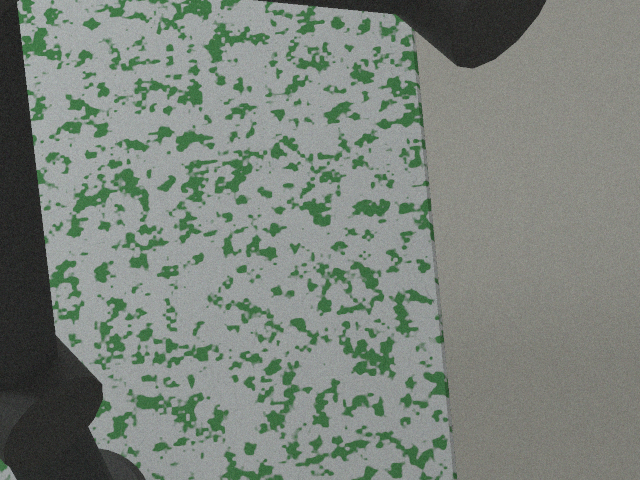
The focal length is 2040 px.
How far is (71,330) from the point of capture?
1231mm

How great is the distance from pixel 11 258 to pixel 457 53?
0.214 meters

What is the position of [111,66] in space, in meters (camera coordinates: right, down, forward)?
(-0.135, -0.113, 1.326)

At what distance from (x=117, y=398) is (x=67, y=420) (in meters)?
0.219

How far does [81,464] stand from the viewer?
41.26 inches

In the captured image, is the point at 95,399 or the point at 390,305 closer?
the point at 95,399

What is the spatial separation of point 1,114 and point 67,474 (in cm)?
29.1

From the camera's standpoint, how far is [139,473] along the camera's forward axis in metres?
1.144

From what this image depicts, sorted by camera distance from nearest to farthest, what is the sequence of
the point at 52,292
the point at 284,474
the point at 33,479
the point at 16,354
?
the point at 16,354, the point at 33,479, the point at 284,474, the point at 52,292

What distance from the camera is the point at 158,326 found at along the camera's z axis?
1226 millimetres

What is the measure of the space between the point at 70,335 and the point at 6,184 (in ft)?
1.306

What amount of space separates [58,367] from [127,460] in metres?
0.195

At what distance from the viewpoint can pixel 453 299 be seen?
220.8cm

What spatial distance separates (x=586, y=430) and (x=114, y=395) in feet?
3.276

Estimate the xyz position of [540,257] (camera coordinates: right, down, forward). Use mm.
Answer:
(240, 19, 2223)

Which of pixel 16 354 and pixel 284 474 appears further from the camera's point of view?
pixel 284 474

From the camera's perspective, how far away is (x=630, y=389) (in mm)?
2134

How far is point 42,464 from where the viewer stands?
102.5 centimetres

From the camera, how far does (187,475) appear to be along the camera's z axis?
3.857 feet

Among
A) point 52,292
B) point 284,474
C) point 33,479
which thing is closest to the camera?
point 33,479

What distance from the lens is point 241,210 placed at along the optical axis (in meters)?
1.261

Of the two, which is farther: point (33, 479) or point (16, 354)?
point (33, 479)

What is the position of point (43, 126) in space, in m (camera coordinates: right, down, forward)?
(-0.177, -0.073, 1.308)
